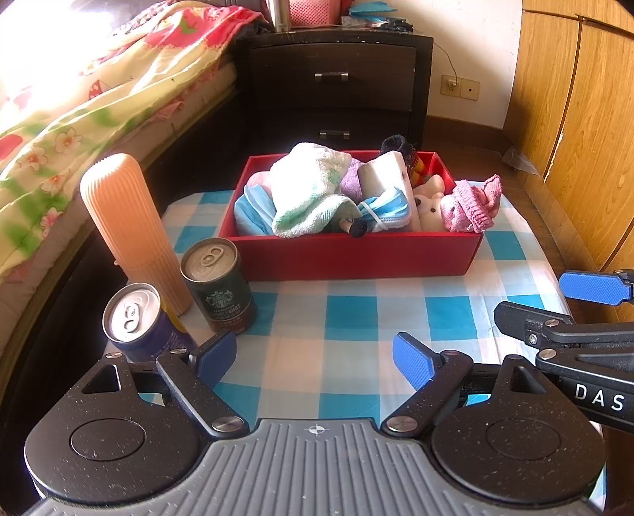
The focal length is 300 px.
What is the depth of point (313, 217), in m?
0.277
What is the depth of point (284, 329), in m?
0.301
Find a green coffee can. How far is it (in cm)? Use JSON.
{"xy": [220, 285], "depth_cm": 23.4}
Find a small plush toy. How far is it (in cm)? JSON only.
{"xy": [430, 206], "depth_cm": 32.0}
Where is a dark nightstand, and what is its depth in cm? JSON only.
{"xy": [337, 83], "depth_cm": 69.0}
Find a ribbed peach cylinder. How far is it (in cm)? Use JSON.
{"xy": [130, 230], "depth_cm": 21.2}
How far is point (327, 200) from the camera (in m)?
0.273
